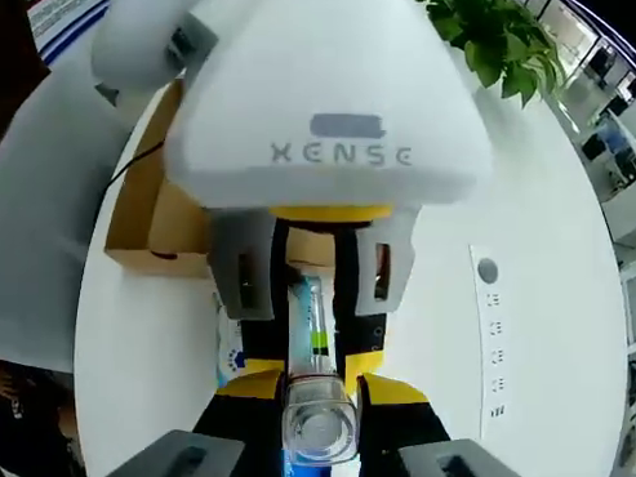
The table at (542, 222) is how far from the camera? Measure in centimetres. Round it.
41
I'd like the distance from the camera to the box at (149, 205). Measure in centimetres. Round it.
31
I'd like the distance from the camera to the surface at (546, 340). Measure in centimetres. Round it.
31
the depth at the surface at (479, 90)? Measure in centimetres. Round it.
56
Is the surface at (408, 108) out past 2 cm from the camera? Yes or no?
Yes.
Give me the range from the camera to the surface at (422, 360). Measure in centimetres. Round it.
29
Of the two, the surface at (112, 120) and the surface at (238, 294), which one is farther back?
surface at (112, 120)
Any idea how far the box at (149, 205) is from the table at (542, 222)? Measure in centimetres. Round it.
68
